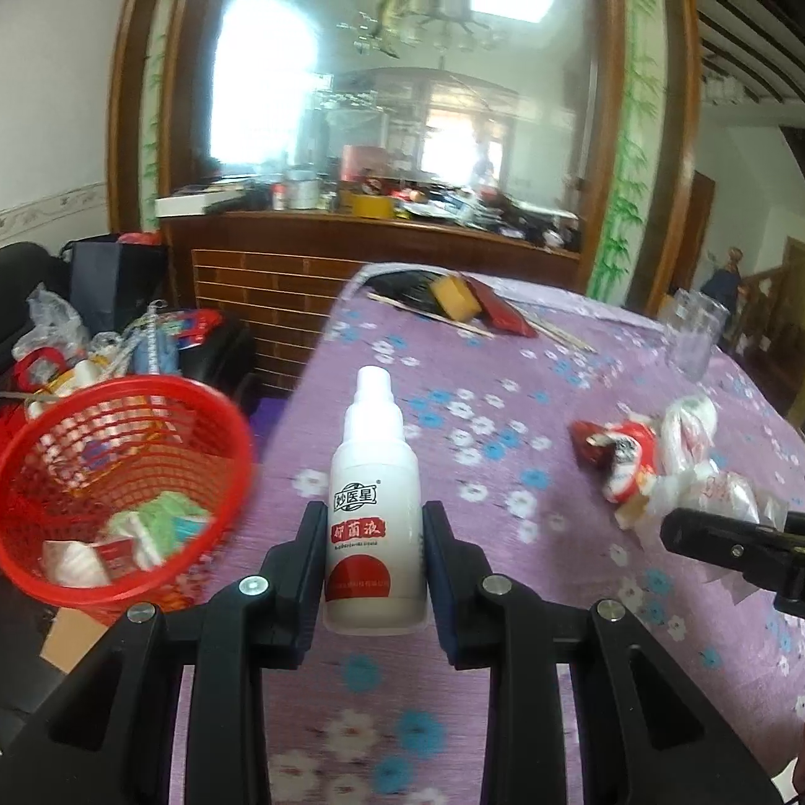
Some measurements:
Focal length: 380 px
Prompt: How wide should I open the fingers to get around the white spray bottle at [376, 496]?
a) 2.8 centimeters
b) 1.7 centimeters
Response: a) 2.8 centimeters

Prompt: Give me the depth of the white spray bottle at [376, 496].
a) 10.7 centimeters
b) 1.4 centimeters
c) 2.8 centimeters
d) 5.5 centimeters
Response: a) 10.7 centimeters

